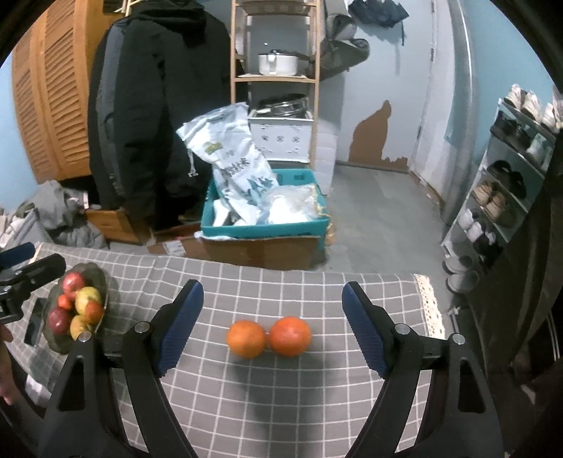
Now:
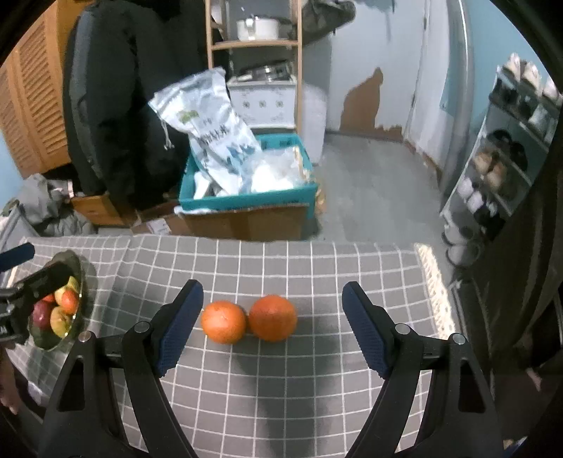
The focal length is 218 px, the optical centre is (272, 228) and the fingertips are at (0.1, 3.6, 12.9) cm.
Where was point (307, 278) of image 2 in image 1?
[319, 303]
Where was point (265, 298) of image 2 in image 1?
[283, 319]
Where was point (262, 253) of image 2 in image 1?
[280, 280]
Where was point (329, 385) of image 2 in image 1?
[336, 395]
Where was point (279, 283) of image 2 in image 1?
[295, 306]
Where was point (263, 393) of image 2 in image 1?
[278, 402]
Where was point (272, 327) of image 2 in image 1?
[288, 343]
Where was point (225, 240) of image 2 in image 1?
[247, 267]
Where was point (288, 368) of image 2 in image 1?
[300, 380]
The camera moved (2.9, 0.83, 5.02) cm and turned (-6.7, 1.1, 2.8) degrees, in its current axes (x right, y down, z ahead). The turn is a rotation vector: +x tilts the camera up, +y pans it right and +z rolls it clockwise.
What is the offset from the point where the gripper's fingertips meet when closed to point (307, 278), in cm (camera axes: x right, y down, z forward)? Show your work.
Same point in image 1: (319, 303)
Lens distortion: small
Without the rotation = (319, 303) rotated by (6.7, -1.1, -2.8) degrees = (316, 273)
Parallax in x = 316 - 307 = 9 px, too small to triangulate
Estimated depth ≈ 34.2 cm
Right of the camera ≈ 5.7 cm
Down from the camera ≈ 8.2 cm
Offset = (right, down, depth) - fingertips = (5.7, 8.2, 34.2) - (0.1, 3.6, 12.9) = (5.6, 4.6, 21.3) cm
Between the fingers? no
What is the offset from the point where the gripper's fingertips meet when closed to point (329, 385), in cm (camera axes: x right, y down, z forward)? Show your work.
Same point in image 1: (336, 395)
Lens distortion: too large to triangulate
Estimated depth ≈ 23.7 cm
Right of the camera ≈ 7.9 cm
Down from the camera ≈ 21.9 cm
Offset = (right, down, depth) - fingertips = (7.9, 21.9, 23.7) - (0.1, 3.6, 12.9) = (7.8, 18.3, 10.8) cm
Between the fingers? no
